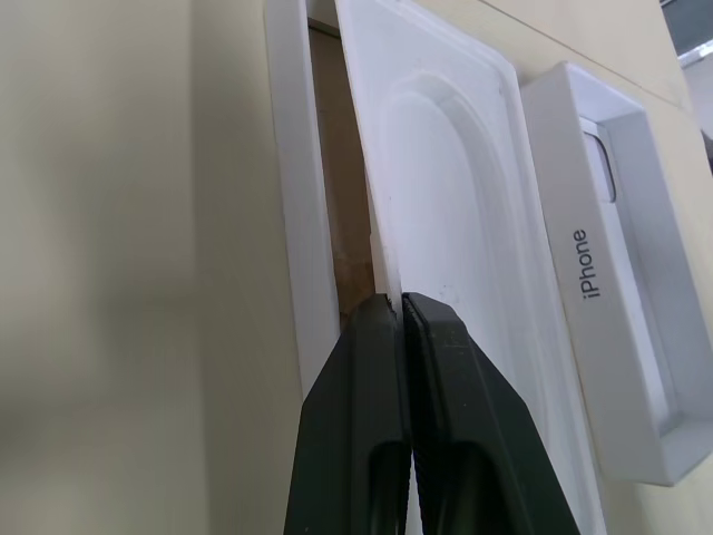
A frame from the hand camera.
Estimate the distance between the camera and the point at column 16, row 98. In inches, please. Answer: 3.5 in.
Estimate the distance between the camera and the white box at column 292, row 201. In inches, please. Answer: 4.7 in.
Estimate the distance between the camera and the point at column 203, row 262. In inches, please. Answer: 4.2 in.
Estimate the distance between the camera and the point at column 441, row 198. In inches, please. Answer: 5.8 in.
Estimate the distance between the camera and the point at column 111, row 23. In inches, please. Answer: 4.1 in.
